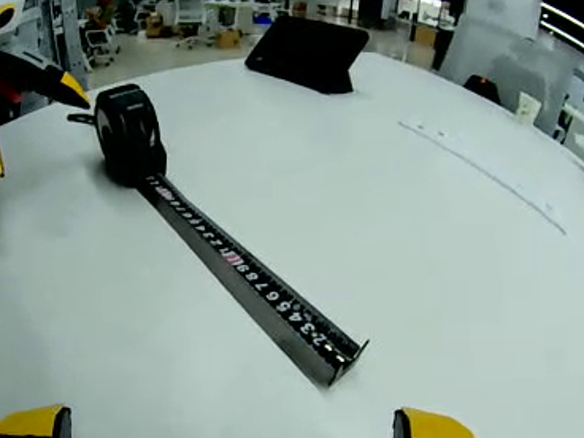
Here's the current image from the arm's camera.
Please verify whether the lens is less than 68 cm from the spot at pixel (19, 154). Yes.
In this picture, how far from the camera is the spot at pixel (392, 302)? The spot at pixel (392, 302) appears at a camera distance of 0.222 m.
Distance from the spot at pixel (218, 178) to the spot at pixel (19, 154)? The spot at pixel (19, 154) and the spot at pixel (218, 178) sit about 0.287 m from each other.
